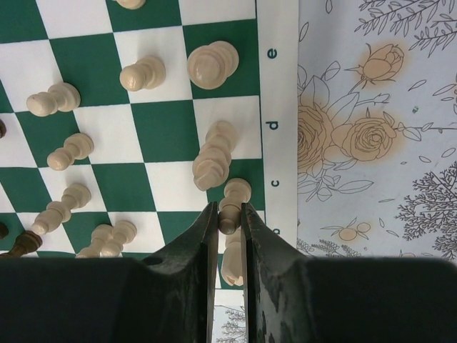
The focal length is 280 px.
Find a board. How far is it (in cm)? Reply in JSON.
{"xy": [146, 133], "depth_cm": 16.7}
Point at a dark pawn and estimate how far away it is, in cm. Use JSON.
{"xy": [27, 243], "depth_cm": 20.8}
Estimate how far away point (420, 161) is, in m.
0.159
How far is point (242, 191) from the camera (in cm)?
16.7
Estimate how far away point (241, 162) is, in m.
0.170
